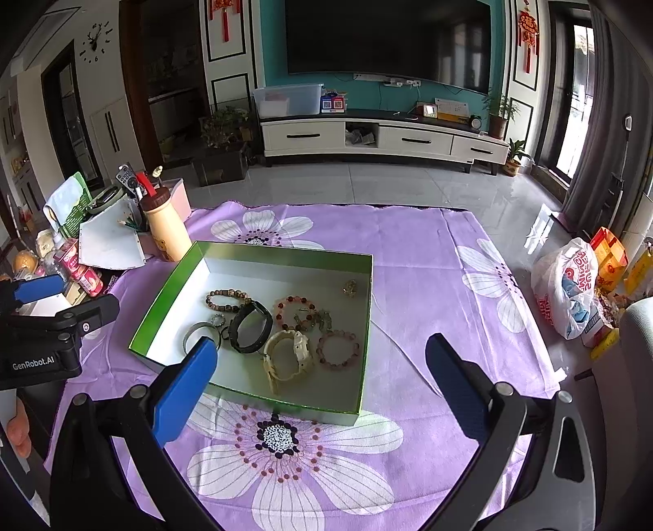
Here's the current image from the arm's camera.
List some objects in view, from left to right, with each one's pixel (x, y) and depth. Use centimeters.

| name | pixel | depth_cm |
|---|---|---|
| beige bottle | [170, 234] | 40.5 |
| potted plant | [226, 133] | 166.2 |
| beaded bracelet | [236, 294] | 36.8 |
| black wristband | [246, 309] | 33.9 |
| clear plastic bin | [278, 101] | 146.6 |
| beaded bracelet | [301, 325] | 33.0 |
| green box | [340, 283] | 37.2 |
| white tv cabinet | [400, 134] | 159.4 |
| potted plant | [502, 109] | 148.5 |
| potted plant | [511, 167] | 174.2 |

